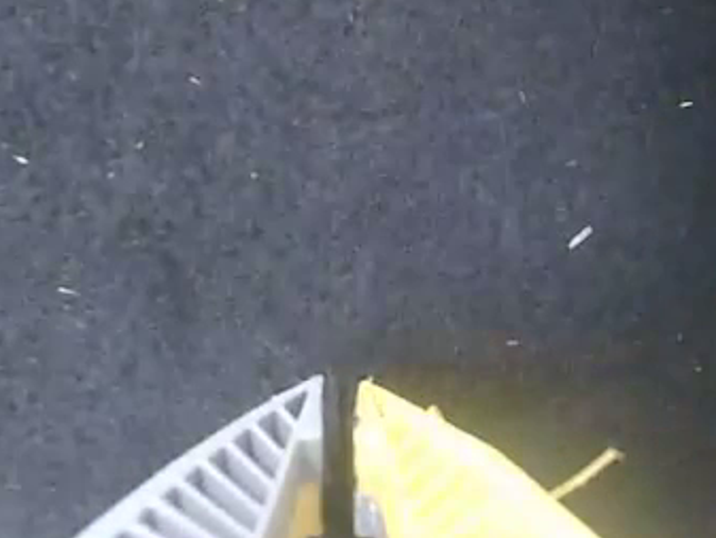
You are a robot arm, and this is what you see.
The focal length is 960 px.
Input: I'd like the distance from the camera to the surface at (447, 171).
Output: about 140 mm
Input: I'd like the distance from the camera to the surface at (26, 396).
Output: about 142 mm
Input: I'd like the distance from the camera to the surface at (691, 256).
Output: about 138 mm
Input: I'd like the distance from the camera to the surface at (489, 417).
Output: about 139 mm
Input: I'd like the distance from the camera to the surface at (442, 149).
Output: about 141 mm
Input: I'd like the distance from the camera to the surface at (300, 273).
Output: about 141 mm
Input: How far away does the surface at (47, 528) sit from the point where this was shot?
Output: about 142 mm
